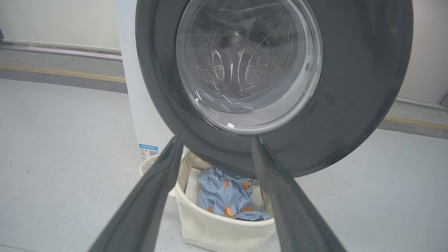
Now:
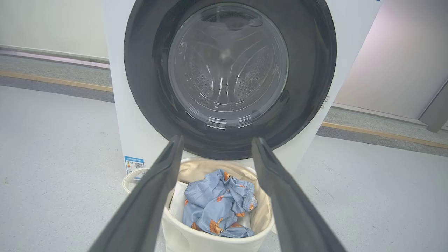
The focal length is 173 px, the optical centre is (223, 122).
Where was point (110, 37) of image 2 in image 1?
[118, 24]
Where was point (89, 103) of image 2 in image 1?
[101, 94]
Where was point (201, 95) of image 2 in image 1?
[211, 81]
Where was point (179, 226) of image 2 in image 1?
[195, 210]
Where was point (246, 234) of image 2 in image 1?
[261, 217]
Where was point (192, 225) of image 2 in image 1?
[207, 209]
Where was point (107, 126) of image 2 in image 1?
[120, 116]
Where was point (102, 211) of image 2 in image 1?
[120, 197]
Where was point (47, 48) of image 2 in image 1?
[57, 41]
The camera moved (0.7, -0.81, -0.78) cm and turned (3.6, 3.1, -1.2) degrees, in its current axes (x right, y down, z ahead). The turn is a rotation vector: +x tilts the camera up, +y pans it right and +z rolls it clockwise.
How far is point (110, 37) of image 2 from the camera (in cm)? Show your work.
In image 1: (118, 24)
Lens distortion: small
Without the rotation = (118, 24) rotated by (-3.6, -3.1, 1.2) degrees = (111, 33)
Parallax in y = 33 - 37 = -4 px, too small to triangulate
Depth ≈ 40.5 cm
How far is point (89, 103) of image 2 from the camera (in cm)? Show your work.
In image 1: (101, 94)
Lens distortion: small
Without the rotation = (101, 94) rotated by (-3.6, -3.1, 1.2) degrees = (88, 101)
Parallax in y = 101 - 103 = -2 px, too small to triangulate
Depth ≈ 112.9 cm
